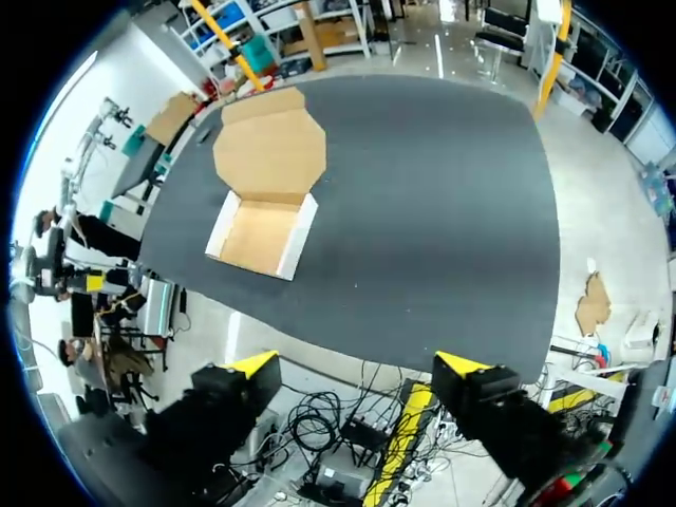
[request] Taking the point at [228, 120] as the reference, how far behind it is the point at [259, 352] in depth (meters)? Digits only.
[reply] 0.875
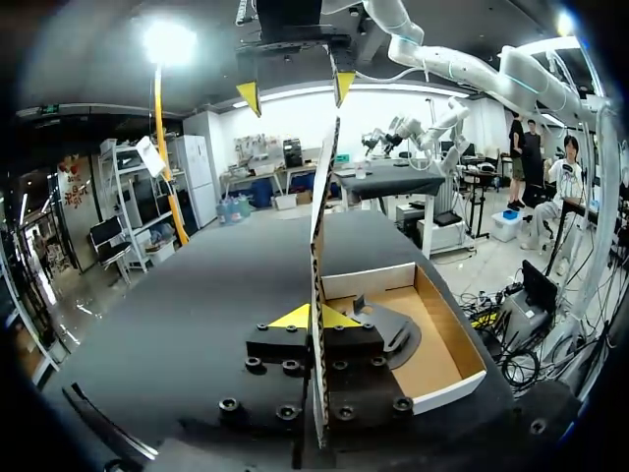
[request] Taking the point at [157, 262] as the reference, how far behind it is the point at [387, 94] in depth (meters)? Digits only.
[reply] 1.858
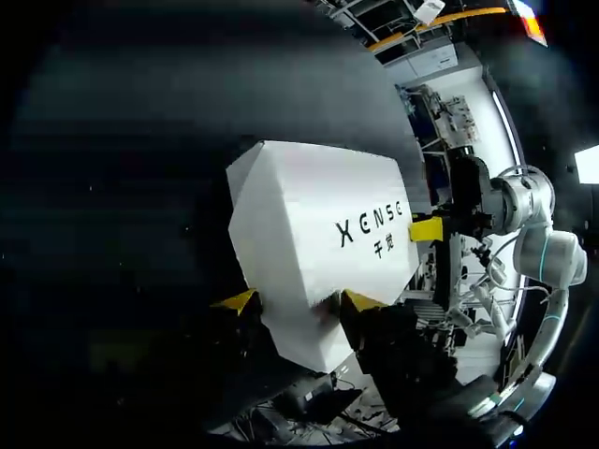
[request] Taking the point at [237, 208] as the reference, how far behind it is the point at [386, 151] in depth (meters)? Digits only.
[reply] 0.201
